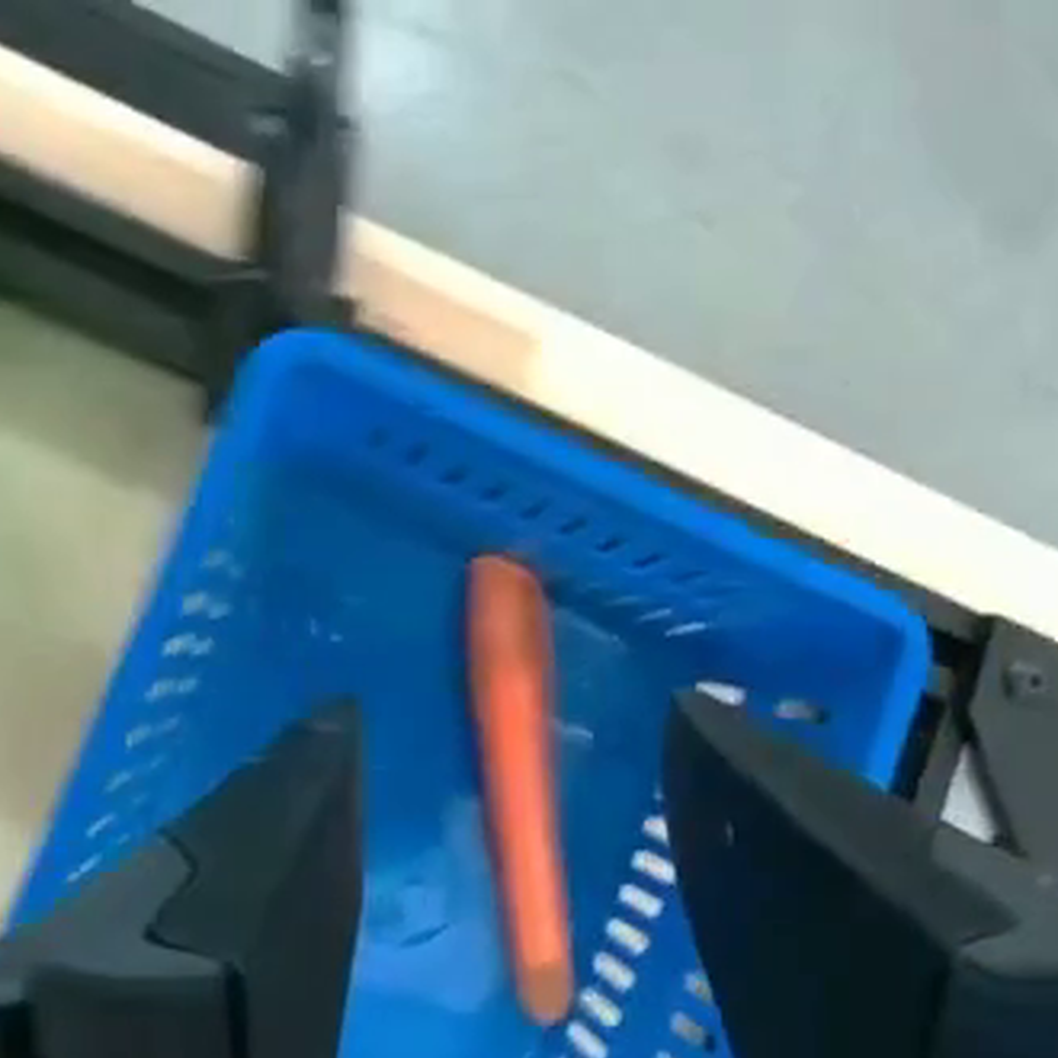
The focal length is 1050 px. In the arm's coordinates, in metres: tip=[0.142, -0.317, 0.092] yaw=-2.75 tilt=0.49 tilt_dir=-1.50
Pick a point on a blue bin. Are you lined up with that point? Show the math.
Blue bin: pixel (373, 549)
Going straight down, the gripper lands at: (408, 712)
Offset right in the image: about -0.007 m
Offset up in the image: about 0.031 m
Image right, in the arm's axes = (cos(yaw), sin(yaw)) = (cos(-2.75), sin(-2.75)) = (-0.924, -0.382)
Image up, in the arm's axes = (-sin(yaw), cos(yaw)) = (0.382, -0.924)
Move = offset right * image right + offset up * image up = -0.007 * (-0.924, -0.382) + 0.031 * (0.382, -0.924) = (0.018, -0.026) m
Goal = tip + move = (0.142, -0.317) + (0.018, -0.026) = (0.160, -0.343) m
Distance to move = sqrt(0.018^2 + (-0.026)^2) = 0.032 m
Lined up (within 0.02 m)? 0.032 >= 0.02, so no
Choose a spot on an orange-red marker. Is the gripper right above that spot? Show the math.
Orange-red marker: pixel (514, 771)
Going straight down, the gripper lands at: (408, 712)
Offset right in the image: about 0.018 m
Offset up in the image: about -0.011 m
Image right, in the arm's axes = (cos(yaw), sin(yaw)) = (cos(-2.75), sin(-2.75)) = (-0.924, -0.382)
Image up, in the arm's axes = (-sin(yaw), cos(yaw)) = (0.382, -0.924)
Move = offset right * image right + offset up * image up = 0.018 * (-0.924, -0.382) + (-0.011) * (0.382, -0.924) = (-0.021, 0.003) m
Goal = tip + move = (0.142, -0.317) + (-0.021, 0.003) = (0.121, -0.314) m
Distance to move = sqrt((-0.021)^2 + 0.003^2) = 0.021 m
Lined up (within 0.02 m)? 0.021 >= 0.02, so no
